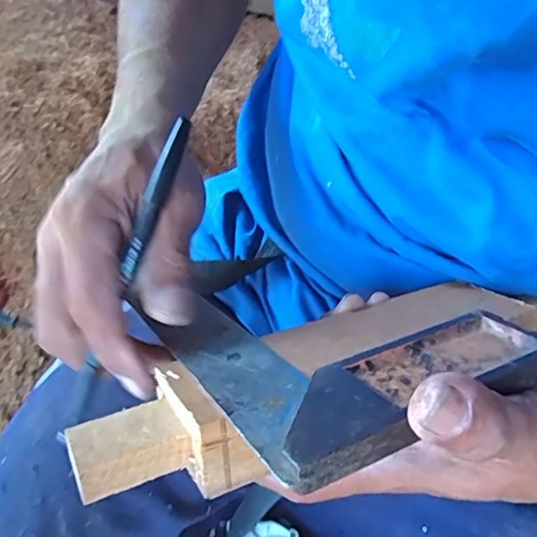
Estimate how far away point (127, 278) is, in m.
0.237
